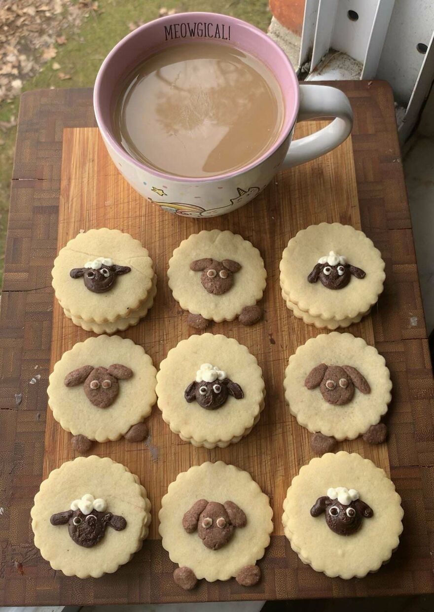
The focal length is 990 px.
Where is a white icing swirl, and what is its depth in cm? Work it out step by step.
Pixel: (89, 503)
Opposite edges: (72, 503), (105, 503)
Apparent span = 105 - 72 = 33 px
Real span ≈ 1.7 cm
Distance = focal length * real span / apparent span = 990 * 1.7 / 33 = 51.0 cm
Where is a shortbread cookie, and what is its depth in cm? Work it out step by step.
Pixel: (342, 516)
Opposite edges: (321, 457), (364, 574)
Apparent span = sqrt((364 - 321)^2 + (574 - 457)^2) = 125 px
Real span ≈ 6.5 cm
Distance = focal length * real span / apparent span = 990 * 6.5 / 125 = 51.5 cm
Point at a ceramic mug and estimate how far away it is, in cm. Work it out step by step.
Pixel: (255, 170)
Opposite edges: (93, 91), (345, 137)
Apparent span = sqrt((345 - 93)^2 + (137 - 91)^2) = 256 px
Real span ≈ 13.7 cm
Distance = focal length * real span / apparent span = 990 * 13.7 / 256 = 53.0 cm
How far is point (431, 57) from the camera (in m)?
0.607
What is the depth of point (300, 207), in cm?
59.4
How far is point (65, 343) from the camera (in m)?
0.566
